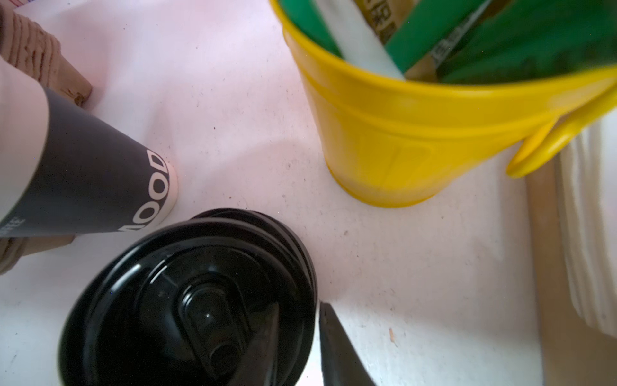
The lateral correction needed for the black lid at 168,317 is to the left.
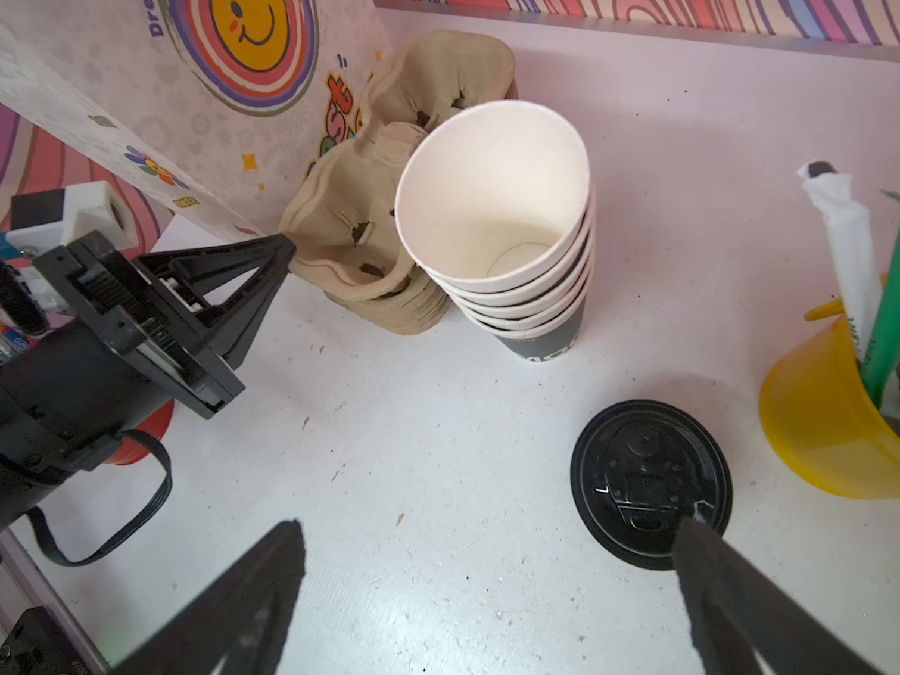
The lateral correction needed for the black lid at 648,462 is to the right.
